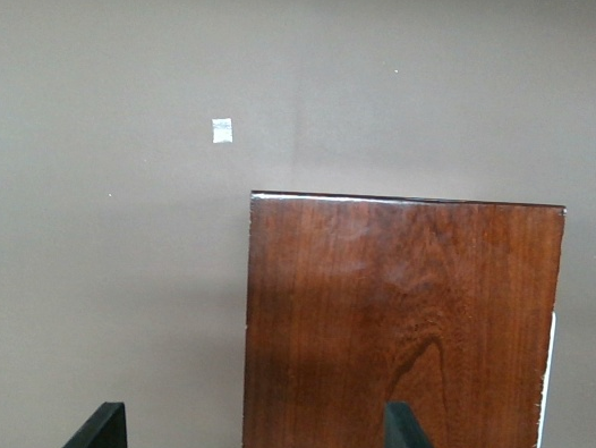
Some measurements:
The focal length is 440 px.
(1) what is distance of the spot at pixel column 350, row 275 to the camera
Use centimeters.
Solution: Roughly 36.1 cm
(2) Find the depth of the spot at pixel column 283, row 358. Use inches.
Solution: Roughly 14.3 in
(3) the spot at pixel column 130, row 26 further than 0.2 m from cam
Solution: Yep
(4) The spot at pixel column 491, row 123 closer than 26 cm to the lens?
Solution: Nope
